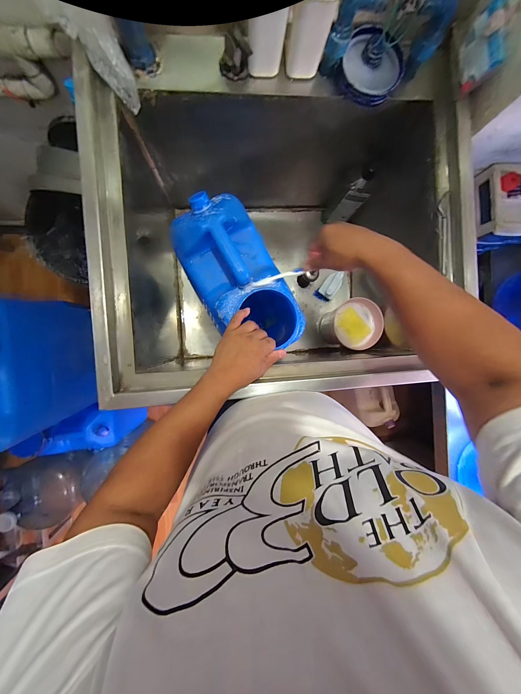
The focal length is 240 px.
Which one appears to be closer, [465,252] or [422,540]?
[422,540]

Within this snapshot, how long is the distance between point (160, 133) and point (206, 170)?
0.243 metres

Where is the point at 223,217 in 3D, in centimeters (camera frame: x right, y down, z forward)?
(-6.4, -22.2, 40.3)

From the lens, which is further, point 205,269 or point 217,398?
point 205,269

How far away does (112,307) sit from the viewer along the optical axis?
1.375ft

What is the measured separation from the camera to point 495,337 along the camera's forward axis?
0.237 meters

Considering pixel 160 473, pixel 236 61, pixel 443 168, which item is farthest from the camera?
pixel 443 168

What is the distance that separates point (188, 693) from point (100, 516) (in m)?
0.192

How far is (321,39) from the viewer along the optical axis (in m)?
0.393

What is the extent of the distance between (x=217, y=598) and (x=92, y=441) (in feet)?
3.011

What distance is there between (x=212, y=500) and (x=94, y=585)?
107 millimetres

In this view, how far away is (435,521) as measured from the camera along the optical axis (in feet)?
0.517

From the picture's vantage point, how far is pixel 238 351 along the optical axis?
14.75 inches

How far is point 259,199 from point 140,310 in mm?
594

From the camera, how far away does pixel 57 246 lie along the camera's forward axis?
2.502 ft

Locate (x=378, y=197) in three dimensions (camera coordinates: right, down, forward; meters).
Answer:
(0.329, -0.416, 0.655)

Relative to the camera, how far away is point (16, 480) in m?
0.863

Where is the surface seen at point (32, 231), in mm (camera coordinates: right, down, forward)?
(-687, -349, 707)

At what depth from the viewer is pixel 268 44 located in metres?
0.403

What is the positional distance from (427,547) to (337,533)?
0.191 ft

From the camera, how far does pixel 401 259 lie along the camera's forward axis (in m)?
0.295

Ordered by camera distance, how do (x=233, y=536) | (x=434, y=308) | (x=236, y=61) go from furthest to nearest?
(x=236, y=61) > (x=434, y=308) > (x=233, y=536)

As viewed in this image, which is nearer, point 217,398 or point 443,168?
point 217,398
